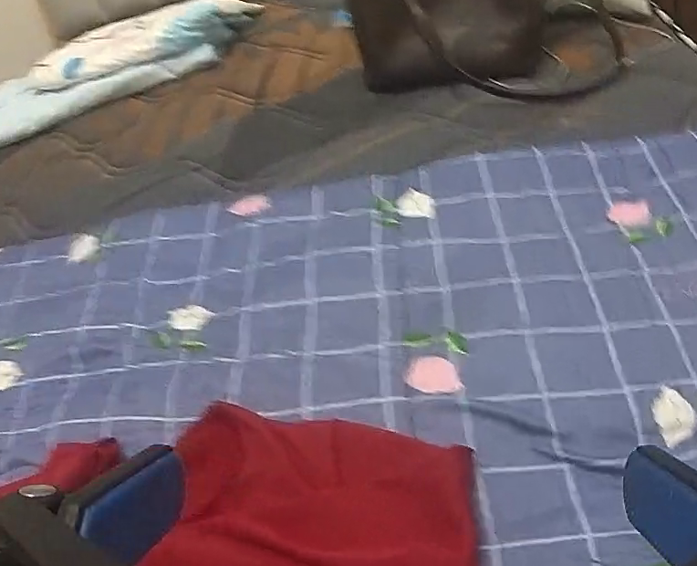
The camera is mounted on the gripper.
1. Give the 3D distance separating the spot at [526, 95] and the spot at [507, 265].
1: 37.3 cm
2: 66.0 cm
1
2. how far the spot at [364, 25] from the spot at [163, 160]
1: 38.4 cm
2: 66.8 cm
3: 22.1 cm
1
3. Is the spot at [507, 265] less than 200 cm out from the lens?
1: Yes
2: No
1
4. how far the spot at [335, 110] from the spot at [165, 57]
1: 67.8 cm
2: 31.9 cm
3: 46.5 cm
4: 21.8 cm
3
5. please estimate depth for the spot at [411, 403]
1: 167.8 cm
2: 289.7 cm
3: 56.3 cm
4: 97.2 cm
3
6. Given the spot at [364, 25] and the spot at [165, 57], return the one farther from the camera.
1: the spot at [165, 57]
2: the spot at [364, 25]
1
